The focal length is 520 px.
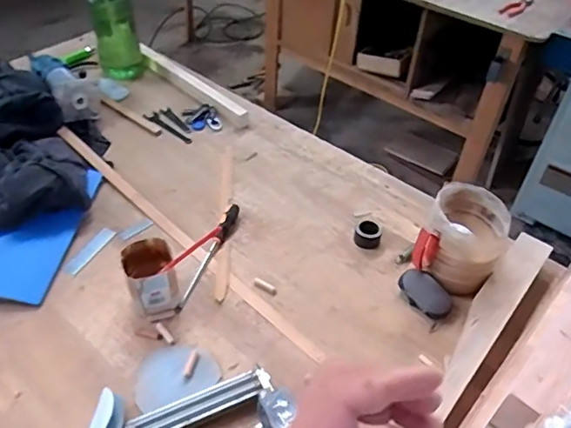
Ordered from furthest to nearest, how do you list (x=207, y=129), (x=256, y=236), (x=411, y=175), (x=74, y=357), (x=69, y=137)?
(x=411, y=175) > (x=207, y=129) > (x=69, y=137) > (x=256, y=236) > (x=74, y=357)

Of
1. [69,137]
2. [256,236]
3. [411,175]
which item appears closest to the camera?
[256,236]

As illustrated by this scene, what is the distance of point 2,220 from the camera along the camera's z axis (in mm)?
829

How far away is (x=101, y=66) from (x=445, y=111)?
124.7 centimetres

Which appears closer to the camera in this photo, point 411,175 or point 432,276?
point 432,276

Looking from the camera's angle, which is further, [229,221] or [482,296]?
[229,221]

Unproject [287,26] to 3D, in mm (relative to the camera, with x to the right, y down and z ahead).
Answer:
(10, -840, 2331)

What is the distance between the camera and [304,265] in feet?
2.842

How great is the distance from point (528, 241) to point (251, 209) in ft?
1.566

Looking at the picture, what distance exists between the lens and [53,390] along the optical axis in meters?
0.681

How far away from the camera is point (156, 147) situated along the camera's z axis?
1.076 metres

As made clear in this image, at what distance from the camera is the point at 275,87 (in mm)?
2510

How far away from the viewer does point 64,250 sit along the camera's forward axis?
87.0 cm

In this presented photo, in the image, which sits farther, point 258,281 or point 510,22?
point 510,22

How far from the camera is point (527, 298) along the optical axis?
786mm

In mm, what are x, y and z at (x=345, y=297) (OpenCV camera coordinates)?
(96, 133, 823)

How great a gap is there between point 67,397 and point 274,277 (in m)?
0.341

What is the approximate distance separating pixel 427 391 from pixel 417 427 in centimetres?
3.9

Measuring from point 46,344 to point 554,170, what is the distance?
5.387 feet

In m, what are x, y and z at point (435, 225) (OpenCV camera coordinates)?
(0.229, 0.018, 0.795)

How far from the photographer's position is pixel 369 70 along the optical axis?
6.722 ft

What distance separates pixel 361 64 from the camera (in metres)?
2.086

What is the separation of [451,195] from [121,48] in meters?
0.860
